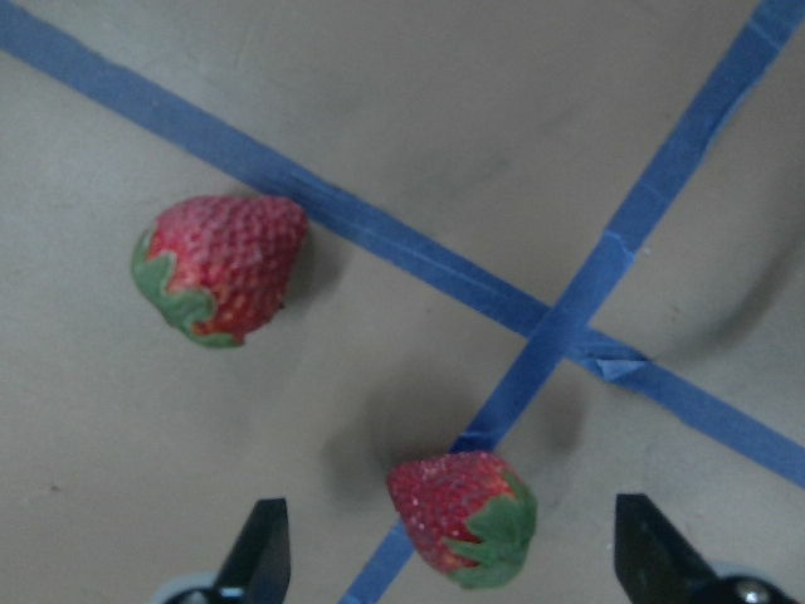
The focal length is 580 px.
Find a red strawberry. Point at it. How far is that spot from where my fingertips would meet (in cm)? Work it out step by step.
Where the fingertips would meet: at (448, 514), depth ≈ 16.0 cm
Red strawberry: at (214, 261), depth ≈ 11.1 cm
Forward = object depth - fingertip depth = 11.1 - 16.0 = -4.9 cm
Right of the fingertips ≈ -4.8 cm
Down from the fingertips ≈ -6.6 cm
Straight-line distance = sqrt(forward^2 + right^2 + down^2) = sqrt((-4.9)^2 + (-4.8)^2 + (-6.6)^2) = 9.5 cm
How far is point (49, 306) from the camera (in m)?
0.143
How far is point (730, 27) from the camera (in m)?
0.121
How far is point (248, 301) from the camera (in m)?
0.115
